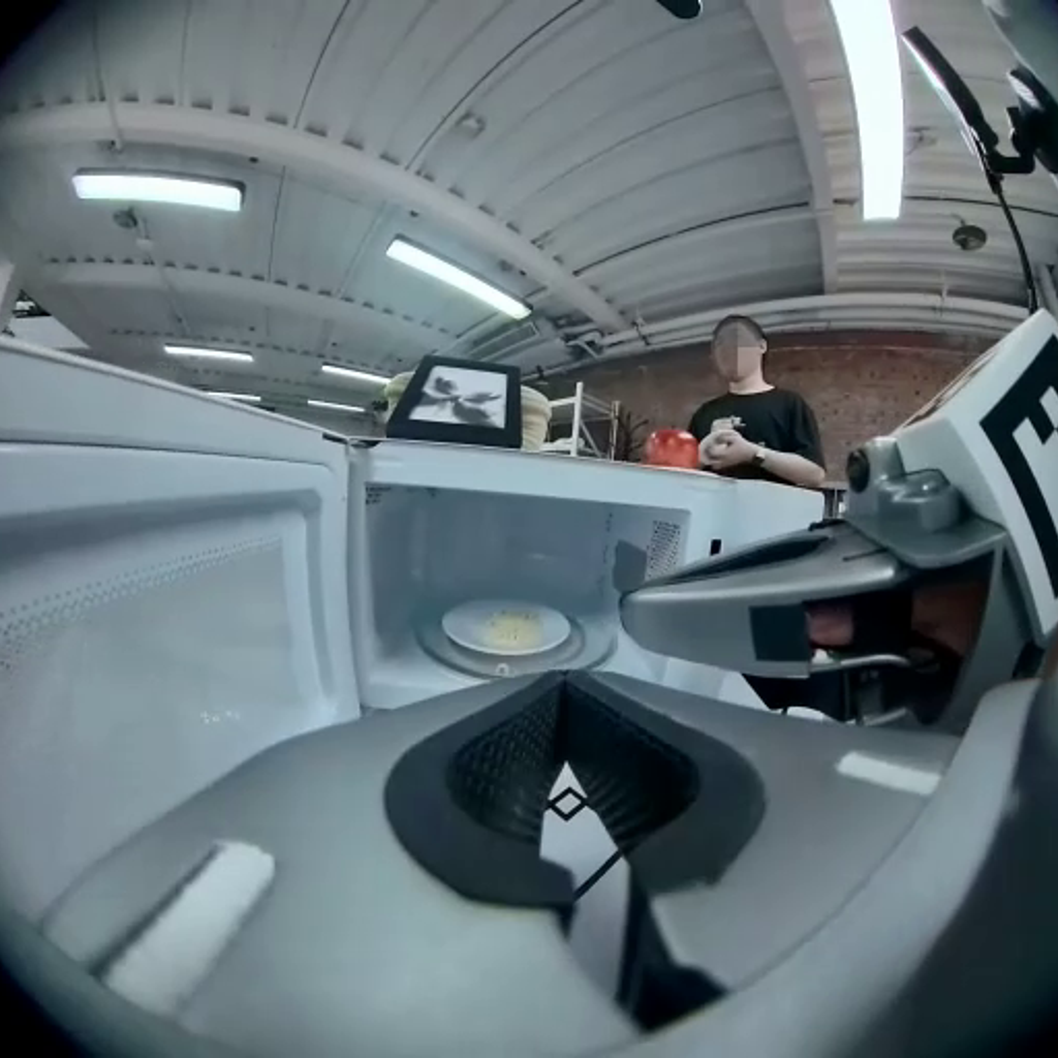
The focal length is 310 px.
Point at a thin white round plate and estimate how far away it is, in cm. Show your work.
Position in the image: (492, 627)
Endpoints: (442, 624), (568, 633)
Size in the image = √((568 − 442)² + (633 − 624)²) = 126 px
True size ≈ 15.0 cm
Depth = focal length × true size / size in the image = 310 × 15.0 / 126 = 36.9 cm
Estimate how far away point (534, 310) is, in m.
2.713
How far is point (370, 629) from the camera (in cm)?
24.0
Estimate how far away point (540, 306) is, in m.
2.650
